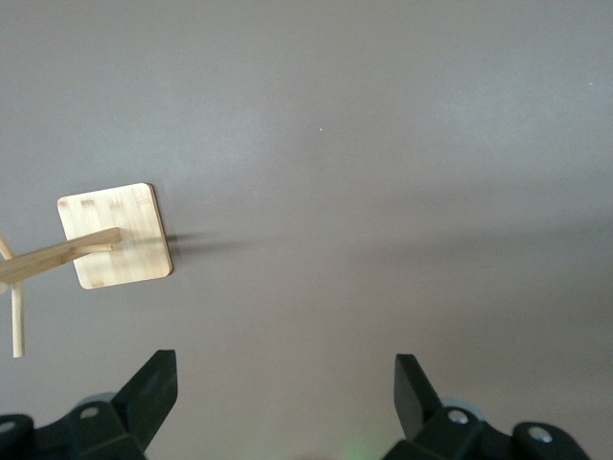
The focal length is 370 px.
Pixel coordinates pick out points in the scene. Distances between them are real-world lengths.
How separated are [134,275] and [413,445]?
0.623 metres

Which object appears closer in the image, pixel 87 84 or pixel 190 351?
pixel 87 84

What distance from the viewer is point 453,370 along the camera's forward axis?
65.9 cm

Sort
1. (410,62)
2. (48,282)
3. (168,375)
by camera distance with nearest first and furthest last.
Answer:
(168,375), (410,62), (48,282)

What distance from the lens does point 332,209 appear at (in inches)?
24.07

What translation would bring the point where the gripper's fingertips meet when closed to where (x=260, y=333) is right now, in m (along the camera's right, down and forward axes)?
(-0.076, 0.113, 0.487)

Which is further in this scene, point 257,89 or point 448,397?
point 448,397

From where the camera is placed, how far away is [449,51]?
567 millimetres

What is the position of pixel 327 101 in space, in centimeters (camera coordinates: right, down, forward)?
(2.8, -20.9, 58.2)

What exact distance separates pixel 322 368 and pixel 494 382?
311 millimetres

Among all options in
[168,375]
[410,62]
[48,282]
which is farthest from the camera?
[48,282]

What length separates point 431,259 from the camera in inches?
24.56

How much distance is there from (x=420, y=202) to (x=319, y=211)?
16.7cm

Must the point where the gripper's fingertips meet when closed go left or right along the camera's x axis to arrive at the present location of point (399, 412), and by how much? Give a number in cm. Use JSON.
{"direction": "right", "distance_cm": 4.6}

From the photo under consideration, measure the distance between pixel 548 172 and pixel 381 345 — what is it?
1.305 feet

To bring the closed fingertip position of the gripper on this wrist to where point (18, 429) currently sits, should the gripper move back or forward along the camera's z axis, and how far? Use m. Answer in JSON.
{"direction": "back", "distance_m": 0.065}

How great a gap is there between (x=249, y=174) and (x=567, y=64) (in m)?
0.524

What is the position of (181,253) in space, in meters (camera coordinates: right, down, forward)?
(-0.217, 0.033, 0.627)

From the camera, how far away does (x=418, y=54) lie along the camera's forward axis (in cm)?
56.8

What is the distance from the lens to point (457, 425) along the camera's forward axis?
4.03 inches

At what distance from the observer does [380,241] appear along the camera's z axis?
2.033 ft

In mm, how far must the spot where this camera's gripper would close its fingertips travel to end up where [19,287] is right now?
390

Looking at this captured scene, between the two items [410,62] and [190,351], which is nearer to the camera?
[410,62]

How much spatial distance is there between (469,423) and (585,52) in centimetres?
68.6

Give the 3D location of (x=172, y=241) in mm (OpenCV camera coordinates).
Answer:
(-230, 13, 624)

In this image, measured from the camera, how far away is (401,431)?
2.235 feet

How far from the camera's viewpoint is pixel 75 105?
0.587m
